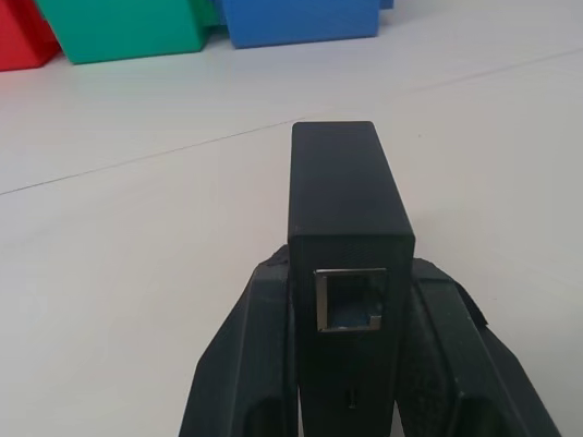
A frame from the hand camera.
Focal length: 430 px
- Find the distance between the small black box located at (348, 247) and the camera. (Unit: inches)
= 3
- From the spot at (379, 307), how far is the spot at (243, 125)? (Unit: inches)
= 7
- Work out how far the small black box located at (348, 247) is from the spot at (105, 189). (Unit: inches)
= 6
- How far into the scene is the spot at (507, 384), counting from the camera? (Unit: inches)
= 2
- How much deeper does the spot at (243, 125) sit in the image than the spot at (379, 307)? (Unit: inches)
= 6
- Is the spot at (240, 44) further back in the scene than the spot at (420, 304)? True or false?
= True.
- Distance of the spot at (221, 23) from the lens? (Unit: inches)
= 12
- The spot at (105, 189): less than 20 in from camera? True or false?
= True.
